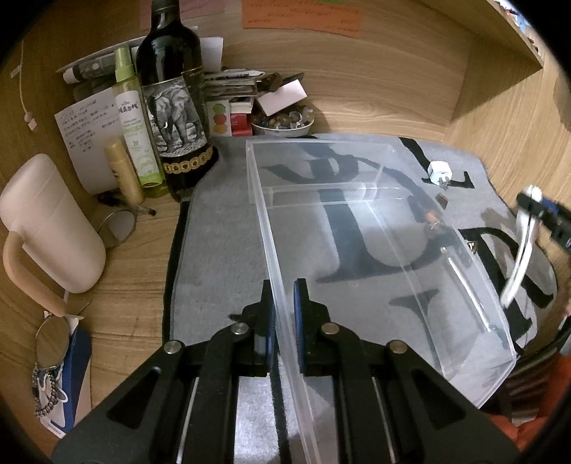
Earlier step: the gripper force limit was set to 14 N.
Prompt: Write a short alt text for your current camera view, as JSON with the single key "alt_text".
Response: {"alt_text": "A clear plastic bin on a grey mat on a wooden table, with bottles and a white mug to the left."}

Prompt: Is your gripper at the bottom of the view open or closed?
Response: The black fingers at the bottom are spread apart, so my gripper looks open.

Prompt: What's the distance from my viewpoint to pixel (143, 125)? (Unit: millimeters)
Response: ~196 millimetres

Prompt: pixel (259, 146) vs pixel (350, 210), which is further away
Response: Pixel (350, 210)

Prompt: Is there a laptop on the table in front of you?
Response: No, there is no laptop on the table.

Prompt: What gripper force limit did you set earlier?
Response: The gripper force limit was set to 14 N.

Prompt: Which one is deeper in the image, the wine bottle seen at (171, 104) or pixel (425, 106)?
Response: Pixel (425, 106)

